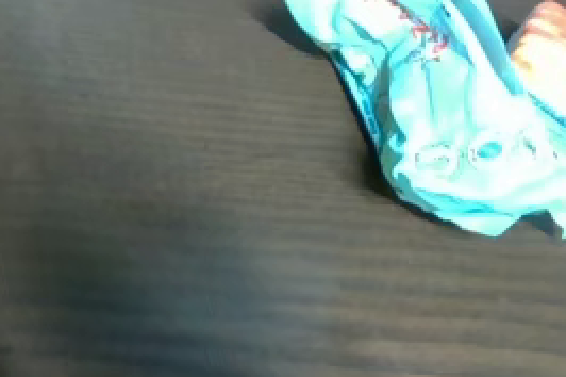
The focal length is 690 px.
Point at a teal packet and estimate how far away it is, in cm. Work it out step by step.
Position in the image: (390, 11)
Edge pixels: (369, 136), (508, 56)
Apparent size = sqrt((508 - 369)^2 + (136 - 56)^2) = 160 px
Actual size ≈ 4.9 cm
Depth = focal length * actual size / apparent size = 690 * 4.9 / 160 = 21.1 cm
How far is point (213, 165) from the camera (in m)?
0.22
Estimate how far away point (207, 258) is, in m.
0.21
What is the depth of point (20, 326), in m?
0.19
